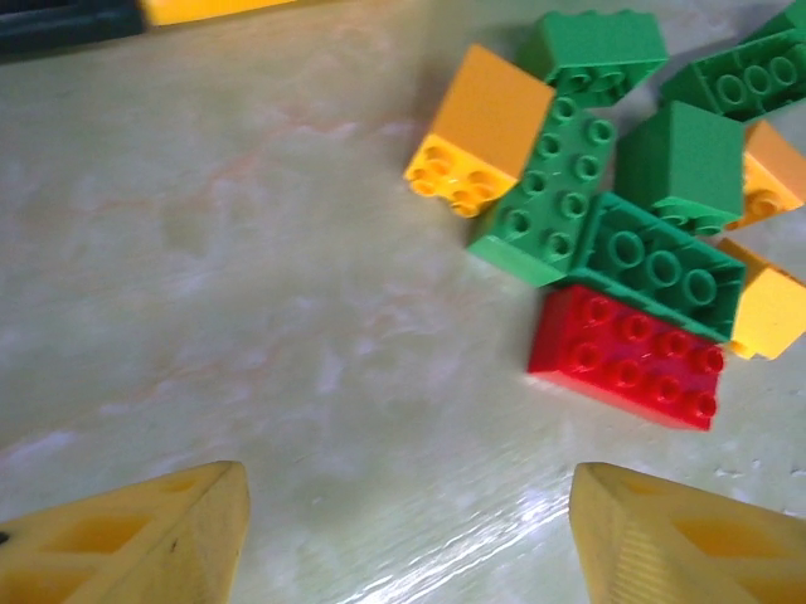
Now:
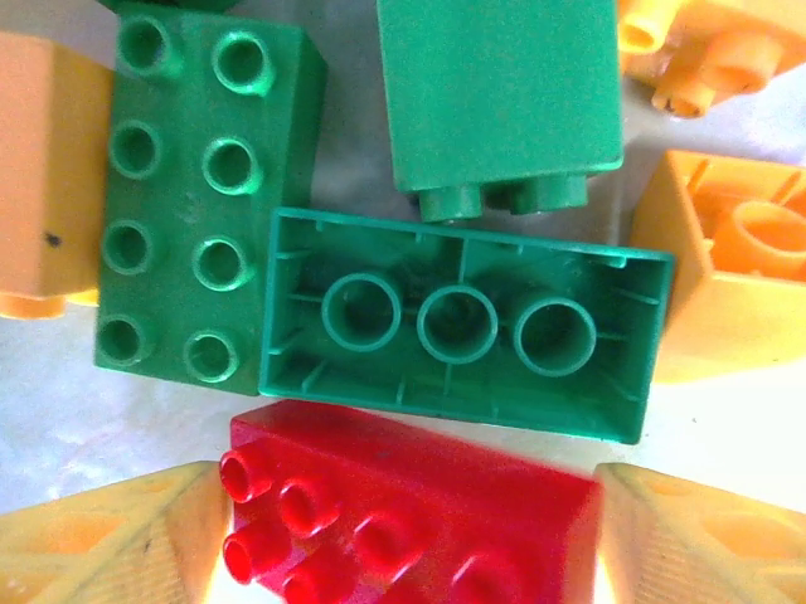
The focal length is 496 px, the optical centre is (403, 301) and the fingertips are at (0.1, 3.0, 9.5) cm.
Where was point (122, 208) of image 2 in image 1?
[537, 166]
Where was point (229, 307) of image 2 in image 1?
[570, 226]
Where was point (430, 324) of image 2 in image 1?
[653, 264]
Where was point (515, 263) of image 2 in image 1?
[689, 251]
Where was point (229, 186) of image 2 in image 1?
[586, 175]
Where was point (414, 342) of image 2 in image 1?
[643, 271]
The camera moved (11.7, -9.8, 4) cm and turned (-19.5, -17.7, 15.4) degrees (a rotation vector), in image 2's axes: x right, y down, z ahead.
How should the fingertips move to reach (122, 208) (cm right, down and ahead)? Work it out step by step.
In image 1: (537, 166)
Lens distortion: small
With the camera's turn undone = (537, 166) rotated by (19.5, 17.7, -15.4) degrees = (685, -154)
Parallax in x = 685 - 122 = 563 px
Pixels from centre = 685 - 403 = 282 px
Depth = (focal length * move right - pixels from centre * move ahead) / parallax = (496 * 11.7 - 282 * 4) / 563 = (5803.2 - 1128) / 563 = 4675.2 / 563 = 8.3 cm
Right of the camera = (x - centre x) * depth / focal length = (122 - 403) * 8.3 / 496 = -4.7 cm
Down from the camera = (y - centre y) * depth / focal length = (208 - 301) * 8.3 / 496 = -1.6 cm
From the fingertips = (right, down, depth) - fingertips = (-4.7, -1.6, 8.3) - (0.1, 3.0, 9.5) = (-4.8, -4.6, -1.2) cm
Between the fingers? no
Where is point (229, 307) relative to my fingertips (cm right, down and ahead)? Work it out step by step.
In image 1: (570, 226)
Lens distortion: small
With the camera's turn undone = (570, 226) rotated by (19.5, 17.7, -15.4) degrees = (747, -82)
Parallax in x = 747 - 229 = 518 px
Pixels from centre = 747 - 403 = 344 px
Depth = (focal length * move right - pixels from centre * move ahead) / parallax = (496 * 11.7 - 344 * 4) / 518 = (5803.2 - 1376) / 518 = 4427.2 / 518 = 8.5 cm
Right of the camera = (x - centre x) * depth / focal length = (229 - 403) * 8.5 / 496 = -3.0 cm
Down from the camera = (y - centre y) * depth / focal length = (307 - 301) * 8.5 / 496 = 0.1 cm
From the fingertips = (right, down, depth) - fingertips = (-3.0, 0.1, 8.5) - (0.1, 3.0, 9.5) = (-3.1, -2.9, -1.0) cm
Between the fingers? no
